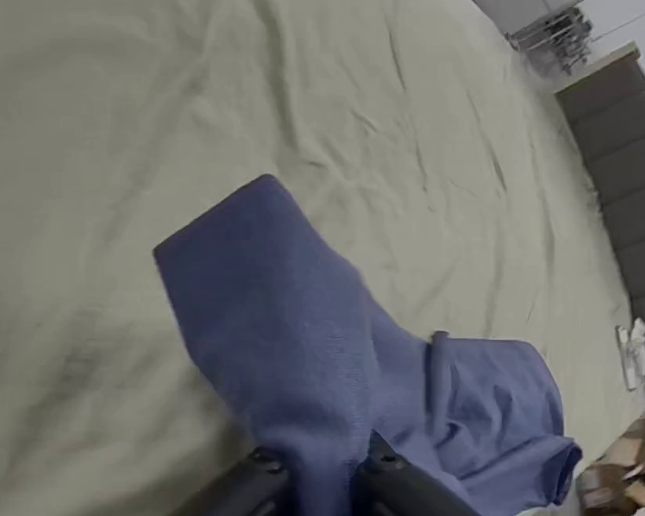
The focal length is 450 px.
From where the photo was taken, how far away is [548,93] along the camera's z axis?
4.508ft

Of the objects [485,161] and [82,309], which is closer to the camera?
[82,309]

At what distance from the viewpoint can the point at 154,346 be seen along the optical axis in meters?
0.199

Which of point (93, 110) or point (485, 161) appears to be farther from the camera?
point (485, 161)

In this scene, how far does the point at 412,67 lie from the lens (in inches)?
20.82

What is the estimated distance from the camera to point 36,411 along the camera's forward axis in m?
0.152

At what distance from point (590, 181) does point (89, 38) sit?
1.477 m

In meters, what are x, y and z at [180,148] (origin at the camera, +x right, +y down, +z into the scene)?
(-0.082, -0.062, 0.244)

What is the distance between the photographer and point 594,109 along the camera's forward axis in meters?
1.314

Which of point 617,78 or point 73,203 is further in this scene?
point 617,78

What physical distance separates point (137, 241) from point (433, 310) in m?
0.250

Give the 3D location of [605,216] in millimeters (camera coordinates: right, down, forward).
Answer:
(908, -127, 1247)

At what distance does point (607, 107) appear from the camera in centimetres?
127.6

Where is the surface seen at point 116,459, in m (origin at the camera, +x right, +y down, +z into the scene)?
(-0.089, 0.088, 0.169)

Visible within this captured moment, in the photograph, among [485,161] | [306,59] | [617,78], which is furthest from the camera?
[617,78]

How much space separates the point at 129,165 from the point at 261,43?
172 millimetres

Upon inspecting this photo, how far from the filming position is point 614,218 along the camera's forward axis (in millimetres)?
1218

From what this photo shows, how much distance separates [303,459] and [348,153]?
30.1 centimetres

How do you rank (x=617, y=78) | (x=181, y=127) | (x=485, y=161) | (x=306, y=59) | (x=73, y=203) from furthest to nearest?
(x=617, y=78), (x=485, y=161), (x=306, y=59), (x=181, y=127), (x=73, y=203)

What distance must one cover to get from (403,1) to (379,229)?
1.539 ft

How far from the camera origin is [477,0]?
2.990m

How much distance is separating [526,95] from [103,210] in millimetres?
1139

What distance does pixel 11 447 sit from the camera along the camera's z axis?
0.140 meters
